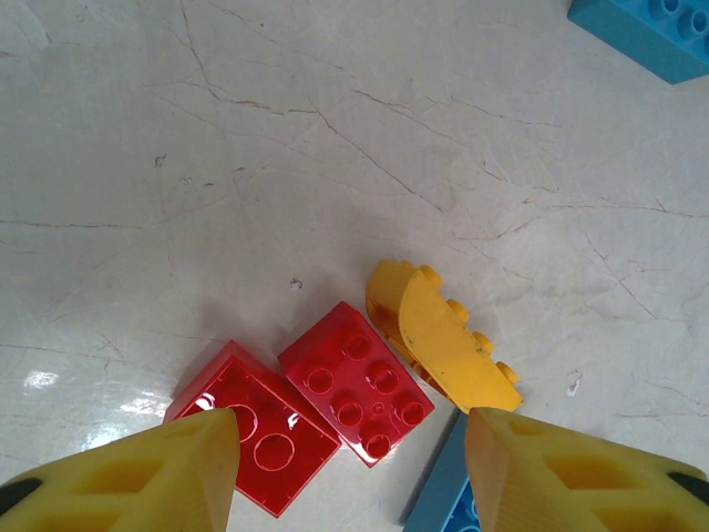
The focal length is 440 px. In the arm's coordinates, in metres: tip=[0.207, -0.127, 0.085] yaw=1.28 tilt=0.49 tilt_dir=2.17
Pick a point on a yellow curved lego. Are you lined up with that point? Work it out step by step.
Yellow curved lego: pixel (443, 344)
Spot straight below the gripper: (301, 365)
Error right in the picture ~ 0.044 m
Error up in the picture ~ 0.007 m
Picture right, in the arm's axes = (cos(yaw), sin(yaw)) = (cos(1.28), sin(1.28)) = (0.287, 0.958)
Picture up, in the arm's axes = (-sin(yaw), cos(yaw)) = (-0.958, 0.287)
Move = error right * picture right + error up * picture up = 0.044 * (0.287, 0.958) + 0.007 * (-0.958, 0.287) = (0.006, 0.044) m
Target = tip + move = (0.207, -0.127) + (0.006, 0.044) = (0.213, -0.083) m
Distance to move = sqrt(0.006**2 + 0.044**2) = 0.044 m
Lined up (within 0.02 m)? 0.044 >= 0.02, so no
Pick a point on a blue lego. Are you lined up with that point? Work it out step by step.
Blue lego: pixel (443, 499)
Spot straight below the gripper: (301, 365)
Error right in the picture ~ 0.054 m
Error up in the picture ~ -0.058 m
Picture right, in the arm's axes = (cos(yaw), sin(yaw)) = (cos(1.28), sin(1.28)) = (0.287, 0.958)
Picture up, in the arm's axes = (-sin(yaw), cos(yaw)) = (-0.958, 0.287)
Move = error right * picture right + error up * picture up = 0.054 * (0.287, 0.958) + (-0.058) * (-0.958, 0.287) = (0.071, 0.035) m
Target = tip + move = (0.207, -0.127) + (0.071, 0.035) = (0.278, -0.092) m
Distance to move = sqrt(0.071**2 + 0.035**2) = 0.079 m
Lined up (within 0.02 m)? 0.079 >= 0.02, so no
